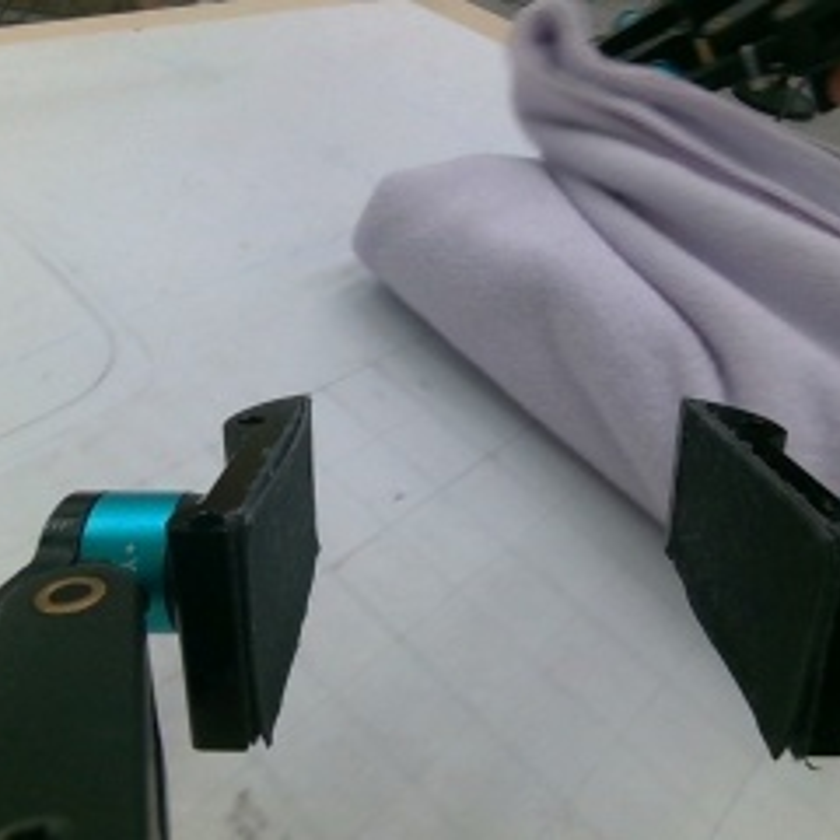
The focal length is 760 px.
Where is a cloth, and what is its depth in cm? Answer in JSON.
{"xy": [694, 257], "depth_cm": 21.3}
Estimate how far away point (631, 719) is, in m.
0.166
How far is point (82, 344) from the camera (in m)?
0.218
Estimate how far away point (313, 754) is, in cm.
14.9
